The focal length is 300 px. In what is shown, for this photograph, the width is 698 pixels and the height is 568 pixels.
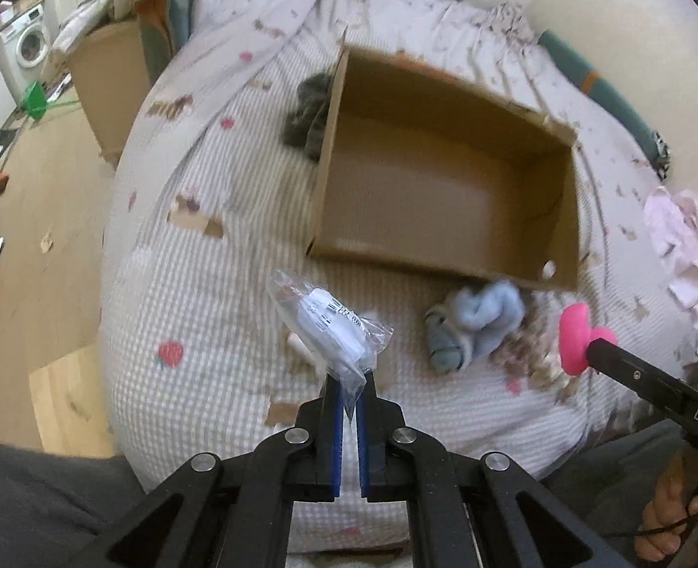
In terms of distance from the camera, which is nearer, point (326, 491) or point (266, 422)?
point (326, 491)

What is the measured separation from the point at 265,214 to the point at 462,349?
251 mm

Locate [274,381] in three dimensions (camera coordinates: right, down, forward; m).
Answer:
(-0.066, 0.085, 0.252)

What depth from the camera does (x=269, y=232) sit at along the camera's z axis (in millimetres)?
303

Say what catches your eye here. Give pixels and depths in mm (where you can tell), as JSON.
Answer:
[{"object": "open cardboard box", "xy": [445, 257]}, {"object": "clear plastic bag", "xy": [332, 326]}, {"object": "light blue fluffy cloth", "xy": [475, 328], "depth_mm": 272}]

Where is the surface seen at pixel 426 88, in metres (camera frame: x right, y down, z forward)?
(0.080, -0.204, 0.260)

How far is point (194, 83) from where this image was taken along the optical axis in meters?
0.360

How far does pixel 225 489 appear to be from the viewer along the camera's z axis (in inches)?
2.28

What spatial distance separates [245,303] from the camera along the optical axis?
0.273 metres

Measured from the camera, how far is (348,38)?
22.67 inches

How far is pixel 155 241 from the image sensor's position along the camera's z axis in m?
0.279

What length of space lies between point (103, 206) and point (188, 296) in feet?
3.002

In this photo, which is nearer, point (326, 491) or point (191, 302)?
point (326, 491)

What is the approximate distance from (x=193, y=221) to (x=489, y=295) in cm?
30.8

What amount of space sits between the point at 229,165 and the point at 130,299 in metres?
0.196

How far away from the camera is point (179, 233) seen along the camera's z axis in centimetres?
28.2

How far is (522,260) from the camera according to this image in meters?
0.374

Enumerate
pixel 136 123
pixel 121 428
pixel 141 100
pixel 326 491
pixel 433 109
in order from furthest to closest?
pixel 141 100, pixel 136 123, pixel 433 109, pixel 121 428, pixel 326 491
